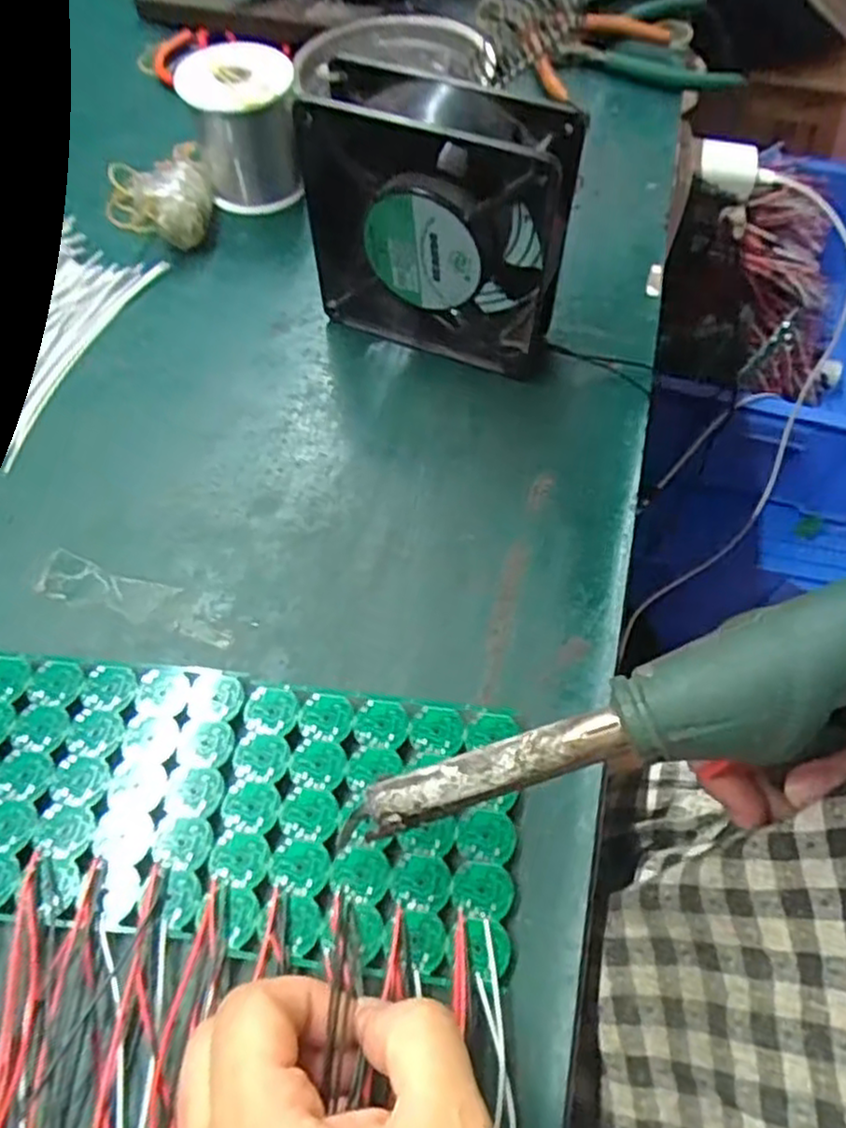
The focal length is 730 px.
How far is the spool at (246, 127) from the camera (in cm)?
43.3
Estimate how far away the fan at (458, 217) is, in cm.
35.2
